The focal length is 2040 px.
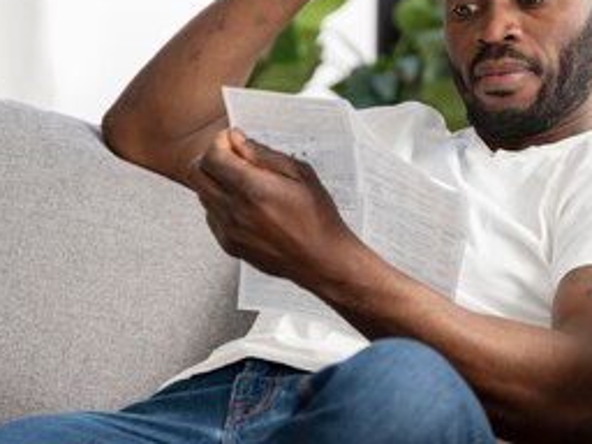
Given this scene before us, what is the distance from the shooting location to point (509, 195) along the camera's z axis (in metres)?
2.15

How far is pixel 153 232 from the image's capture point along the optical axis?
2424 mm

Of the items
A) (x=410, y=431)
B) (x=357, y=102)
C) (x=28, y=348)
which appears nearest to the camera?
(x=410, y=431)

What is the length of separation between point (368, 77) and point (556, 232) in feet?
6.07

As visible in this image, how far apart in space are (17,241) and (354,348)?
51 cm

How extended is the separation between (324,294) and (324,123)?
161 millimetres

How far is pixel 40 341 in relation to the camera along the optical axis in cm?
233

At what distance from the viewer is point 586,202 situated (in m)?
2.04

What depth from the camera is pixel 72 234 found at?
7.87ft

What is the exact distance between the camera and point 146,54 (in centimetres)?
391

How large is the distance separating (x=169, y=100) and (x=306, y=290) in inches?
19.0

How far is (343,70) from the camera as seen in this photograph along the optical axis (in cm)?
410

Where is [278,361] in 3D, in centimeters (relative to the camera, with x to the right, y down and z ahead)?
(-2, 14, 206)

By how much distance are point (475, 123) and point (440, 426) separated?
0.66 metres

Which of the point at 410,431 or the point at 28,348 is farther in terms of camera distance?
the point at 28,348

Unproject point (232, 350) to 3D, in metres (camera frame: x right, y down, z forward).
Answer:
(-0.07, 0.13, 2.10)

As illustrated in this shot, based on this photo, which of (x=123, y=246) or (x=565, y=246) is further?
(x=123, y=246)

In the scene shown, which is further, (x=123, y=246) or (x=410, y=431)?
(x=123, y=246)

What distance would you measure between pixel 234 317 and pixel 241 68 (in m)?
0.30

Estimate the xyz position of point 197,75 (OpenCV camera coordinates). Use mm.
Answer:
(-116, -173, 2412)

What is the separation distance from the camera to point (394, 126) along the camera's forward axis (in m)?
2.34

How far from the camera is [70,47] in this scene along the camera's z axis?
3880mm

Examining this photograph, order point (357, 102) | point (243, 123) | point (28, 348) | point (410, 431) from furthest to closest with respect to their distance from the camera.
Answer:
point (357, 102) > point (28, 348) > point (243, 123) > point (410, 431)
